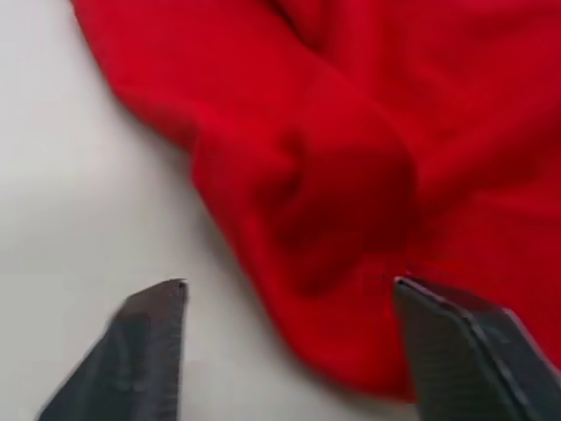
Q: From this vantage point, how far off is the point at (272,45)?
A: Close to 16.1 centimetres.
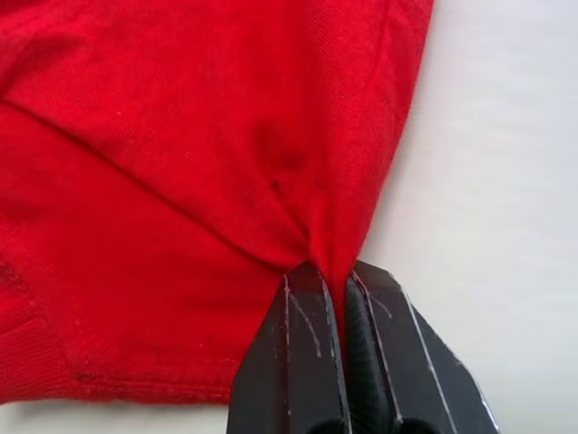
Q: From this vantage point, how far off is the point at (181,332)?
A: Close to 10.0 centimetres.
